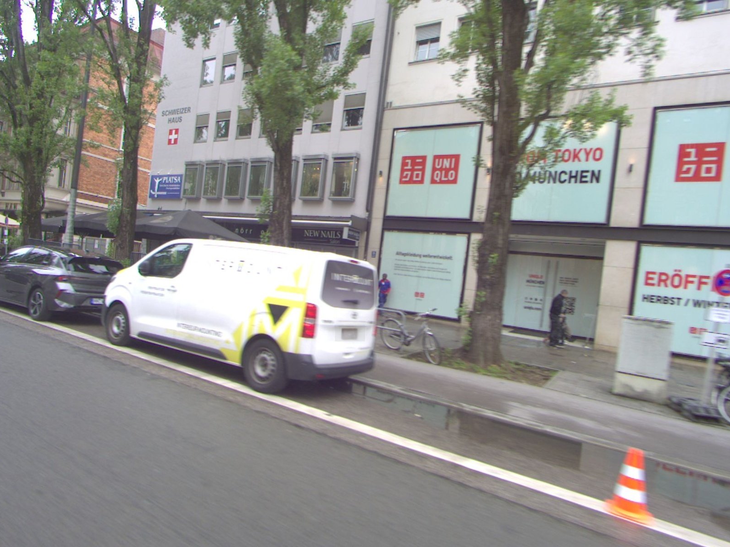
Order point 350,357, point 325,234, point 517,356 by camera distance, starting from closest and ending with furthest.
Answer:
point 350,357, point 517,356, point 325,234

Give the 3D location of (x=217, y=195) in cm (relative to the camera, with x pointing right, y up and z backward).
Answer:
(-786, 401, -2394)

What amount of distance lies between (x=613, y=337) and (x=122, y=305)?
14.0 m

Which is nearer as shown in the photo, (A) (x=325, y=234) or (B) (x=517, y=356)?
(B) (x=517, y=356)

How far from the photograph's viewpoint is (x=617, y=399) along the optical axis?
777cm

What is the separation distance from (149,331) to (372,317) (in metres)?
3.45

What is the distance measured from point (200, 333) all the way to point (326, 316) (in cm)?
197

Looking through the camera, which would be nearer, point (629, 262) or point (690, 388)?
point (690, 388)

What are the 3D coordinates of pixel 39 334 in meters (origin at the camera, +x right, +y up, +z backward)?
(-5.40, -0.98, -7.35)

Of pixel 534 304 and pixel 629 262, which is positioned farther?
pixel 534 304

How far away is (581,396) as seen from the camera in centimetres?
764

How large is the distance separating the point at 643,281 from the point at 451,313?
20.8 ft

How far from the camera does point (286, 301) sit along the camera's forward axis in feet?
18.4

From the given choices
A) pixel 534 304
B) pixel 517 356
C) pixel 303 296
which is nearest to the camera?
pixel 303 296

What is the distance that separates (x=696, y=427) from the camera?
21.6 ft

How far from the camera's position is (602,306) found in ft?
48.4

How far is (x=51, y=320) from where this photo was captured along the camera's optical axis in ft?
29.3

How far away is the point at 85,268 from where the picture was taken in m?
8.80

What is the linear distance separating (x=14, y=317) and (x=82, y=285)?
61.9 inches

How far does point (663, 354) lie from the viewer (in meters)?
7.74

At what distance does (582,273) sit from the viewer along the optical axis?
17035mm

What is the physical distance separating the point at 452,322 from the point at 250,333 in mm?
12503

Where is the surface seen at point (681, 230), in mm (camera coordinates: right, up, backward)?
(9571, 1235, -13838)
